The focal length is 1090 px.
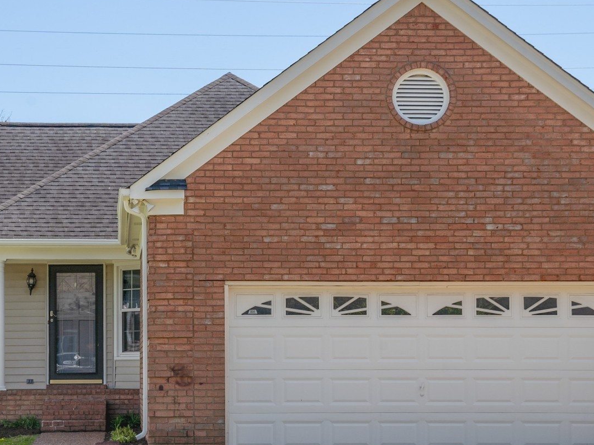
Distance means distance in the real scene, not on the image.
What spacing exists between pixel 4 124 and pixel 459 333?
12550 millimetres

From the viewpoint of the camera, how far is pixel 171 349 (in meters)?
13.2

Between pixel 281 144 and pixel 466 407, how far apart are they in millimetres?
4056

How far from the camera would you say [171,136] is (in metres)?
20.5

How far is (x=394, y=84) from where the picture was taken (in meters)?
14.0

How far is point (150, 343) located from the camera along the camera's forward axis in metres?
13.2

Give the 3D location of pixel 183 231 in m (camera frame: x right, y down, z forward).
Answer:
(-1.40, 0.11, 13.38)

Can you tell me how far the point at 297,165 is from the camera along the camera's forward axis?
13.7 meters

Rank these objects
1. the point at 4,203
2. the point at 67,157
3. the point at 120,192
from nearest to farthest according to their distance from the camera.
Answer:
the point at 120,192, the point at 4,203, the point at 67,157

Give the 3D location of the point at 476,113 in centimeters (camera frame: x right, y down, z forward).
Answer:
(226, -139, 1405)

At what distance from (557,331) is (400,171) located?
9.36 feet

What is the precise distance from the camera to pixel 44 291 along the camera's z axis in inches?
730

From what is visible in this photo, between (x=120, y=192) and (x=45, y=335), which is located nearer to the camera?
(x=120, y=192)

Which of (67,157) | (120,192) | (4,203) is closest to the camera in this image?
(120,192)

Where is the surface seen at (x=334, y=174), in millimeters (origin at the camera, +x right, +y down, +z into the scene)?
(461, -601, 13707)

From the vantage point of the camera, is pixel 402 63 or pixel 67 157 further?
pixel 67 157

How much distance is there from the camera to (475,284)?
46.0 ft

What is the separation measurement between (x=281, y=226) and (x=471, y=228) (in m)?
2.40

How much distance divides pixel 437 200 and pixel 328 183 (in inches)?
54.6

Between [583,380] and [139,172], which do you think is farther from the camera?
[139,172]

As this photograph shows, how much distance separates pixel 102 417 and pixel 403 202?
6568mm

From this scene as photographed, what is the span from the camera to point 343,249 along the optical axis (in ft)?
44.8

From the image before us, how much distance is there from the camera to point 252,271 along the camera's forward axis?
1347 centimetres
